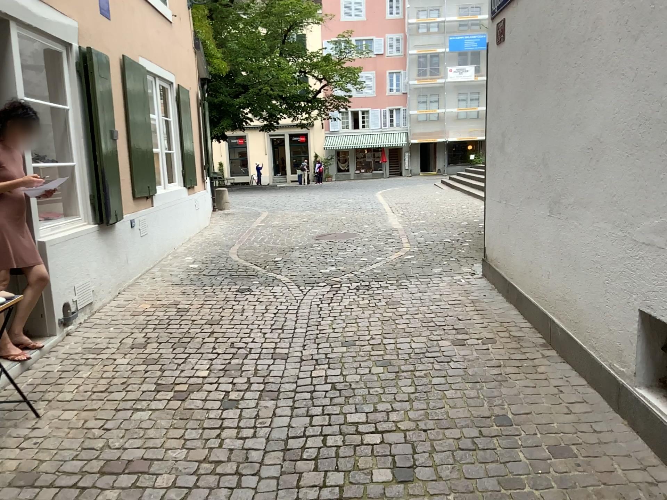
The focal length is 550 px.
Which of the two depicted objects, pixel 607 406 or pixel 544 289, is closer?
pixel 607 406

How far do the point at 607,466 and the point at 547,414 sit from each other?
45 cm

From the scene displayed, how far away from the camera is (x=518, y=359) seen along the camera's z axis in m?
3.43

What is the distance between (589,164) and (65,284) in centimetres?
381

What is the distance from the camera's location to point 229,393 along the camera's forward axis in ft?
10.7

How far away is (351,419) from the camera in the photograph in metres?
2.87

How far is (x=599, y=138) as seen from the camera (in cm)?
278

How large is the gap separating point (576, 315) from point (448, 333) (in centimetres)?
104

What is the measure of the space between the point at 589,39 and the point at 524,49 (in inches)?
43.5

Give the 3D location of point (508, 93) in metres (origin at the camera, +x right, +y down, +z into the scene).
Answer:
(1.42, -1.23, 4.36)

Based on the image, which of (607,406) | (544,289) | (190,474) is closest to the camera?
(190,474)

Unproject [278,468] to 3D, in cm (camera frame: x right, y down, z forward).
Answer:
(-22, 98, 249)

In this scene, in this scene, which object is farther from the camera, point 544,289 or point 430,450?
point 544,289

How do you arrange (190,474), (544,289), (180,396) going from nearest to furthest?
(190,474) → (180,396) → (544,289)

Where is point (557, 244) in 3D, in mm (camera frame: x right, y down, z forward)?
(1385, -33, 3348)

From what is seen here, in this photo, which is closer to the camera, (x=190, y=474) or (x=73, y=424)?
(x=190, y=474)

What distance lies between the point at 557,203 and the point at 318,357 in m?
1.81

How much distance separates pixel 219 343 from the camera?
406 cm

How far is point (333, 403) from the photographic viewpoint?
306 cm

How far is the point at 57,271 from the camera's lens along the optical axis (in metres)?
4.34

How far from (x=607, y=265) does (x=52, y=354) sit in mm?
3520

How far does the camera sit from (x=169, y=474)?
248 centimetres

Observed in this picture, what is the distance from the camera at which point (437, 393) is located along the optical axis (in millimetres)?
3078
